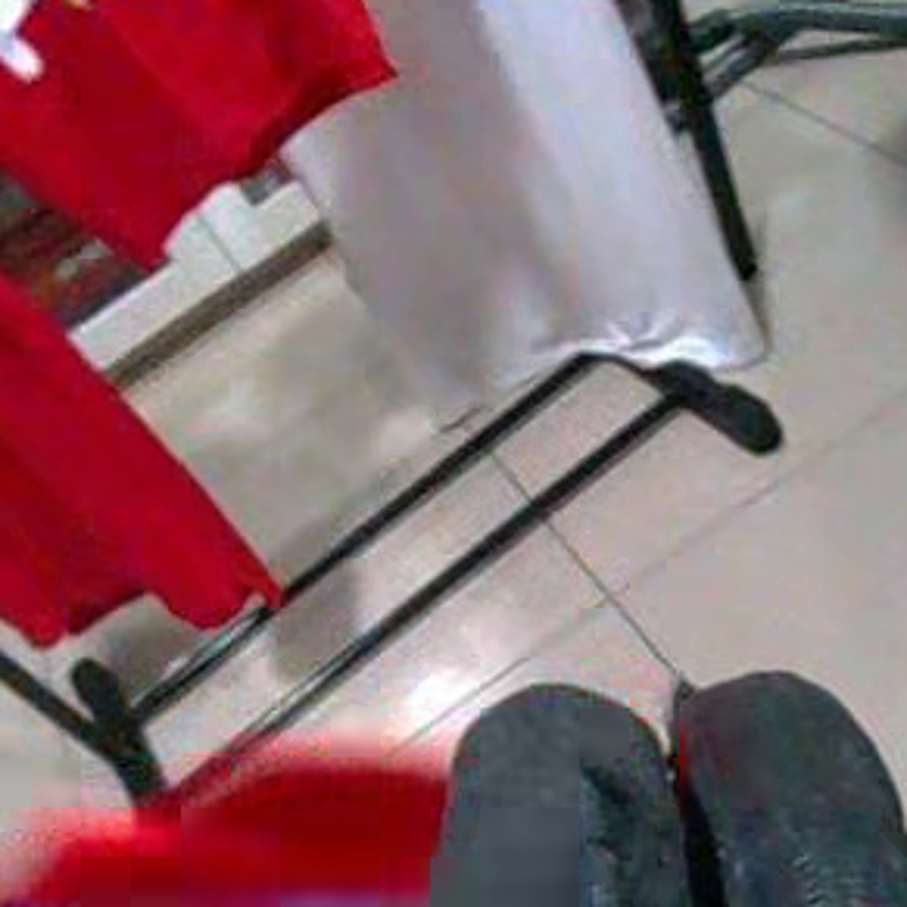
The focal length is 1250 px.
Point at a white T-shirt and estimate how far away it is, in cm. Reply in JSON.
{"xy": [512, 204], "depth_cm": 103.2}
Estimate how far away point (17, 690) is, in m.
1.040
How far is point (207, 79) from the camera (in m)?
0.813
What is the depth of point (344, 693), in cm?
110.4
